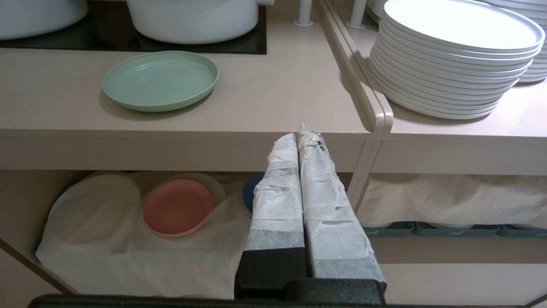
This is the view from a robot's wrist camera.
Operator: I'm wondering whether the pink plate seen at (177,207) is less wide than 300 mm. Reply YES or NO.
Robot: YES
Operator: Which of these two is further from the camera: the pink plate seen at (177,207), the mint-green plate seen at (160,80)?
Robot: the pink plate
